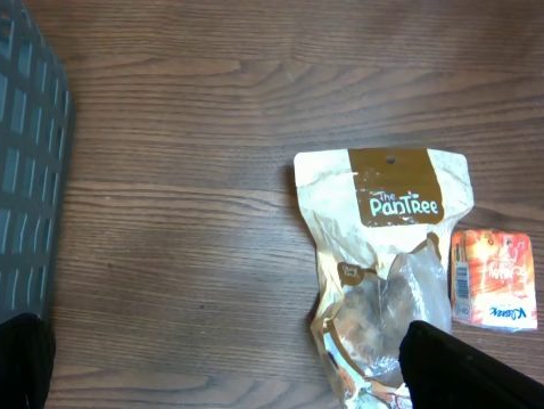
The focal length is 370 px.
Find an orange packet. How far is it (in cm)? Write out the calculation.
Pixel: (493, 273)
Edges: (492, 232), (495, 327)
Span in pixels = √((495 − 492)² + (327 − 232)²) = 95 px
Actual span ≈ 7.5 cm
Distance from the camera = focal length × actual span / span in pixels = 370 × 7.5 / 95 = 29.2 cm
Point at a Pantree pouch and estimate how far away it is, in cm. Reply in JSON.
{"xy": [385, 198], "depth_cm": 28.1}
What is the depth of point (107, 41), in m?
0.353
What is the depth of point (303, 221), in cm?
32.7
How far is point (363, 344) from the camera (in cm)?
27.1
